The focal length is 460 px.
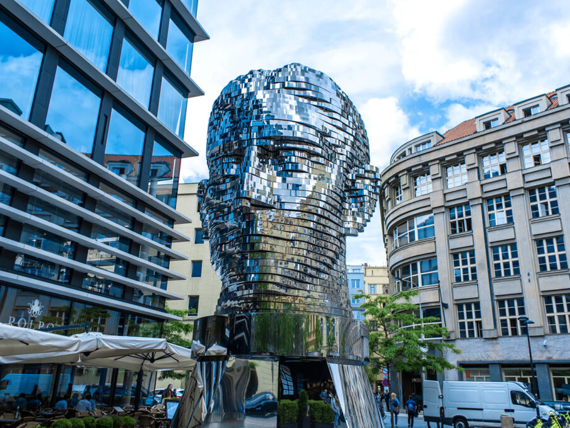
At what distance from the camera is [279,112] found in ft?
24.2

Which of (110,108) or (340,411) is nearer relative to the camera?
(340,411)

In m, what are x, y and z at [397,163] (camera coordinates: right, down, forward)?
(10.83, -4.87, 43.66)

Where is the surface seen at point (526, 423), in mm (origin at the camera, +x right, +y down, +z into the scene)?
(10714, 9280, 19936)

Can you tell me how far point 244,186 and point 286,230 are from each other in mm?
929

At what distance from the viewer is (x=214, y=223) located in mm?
7601

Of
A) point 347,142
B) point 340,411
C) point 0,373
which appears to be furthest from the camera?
point 0,373

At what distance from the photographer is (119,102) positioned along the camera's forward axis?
2137 centimetres

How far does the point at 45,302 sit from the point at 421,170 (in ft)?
110

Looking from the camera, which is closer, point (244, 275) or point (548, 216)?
point (244, 275)

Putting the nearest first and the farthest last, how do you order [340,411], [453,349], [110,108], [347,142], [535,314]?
[340,411] < [347,142] < [110,108] < [453,349] < [535,314]

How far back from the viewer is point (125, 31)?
21838mm

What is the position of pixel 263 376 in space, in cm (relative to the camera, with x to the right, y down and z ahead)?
(-28, 214, 601)

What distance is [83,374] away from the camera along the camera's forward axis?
64.4ft

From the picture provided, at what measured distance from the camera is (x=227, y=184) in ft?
24.2

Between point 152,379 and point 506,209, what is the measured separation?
2910 centimetres

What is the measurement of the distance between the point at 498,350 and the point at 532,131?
17.0 meters

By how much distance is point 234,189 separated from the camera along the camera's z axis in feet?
23.4

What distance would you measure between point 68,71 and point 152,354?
1182 cm

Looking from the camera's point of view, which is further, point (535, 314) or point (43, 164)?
point (535, 314)

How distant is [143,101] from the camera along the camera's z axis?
75.3 ft

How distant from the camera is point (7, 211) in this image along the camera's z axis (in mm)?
15093

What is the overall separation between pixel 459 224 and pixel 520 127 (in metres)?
9.11
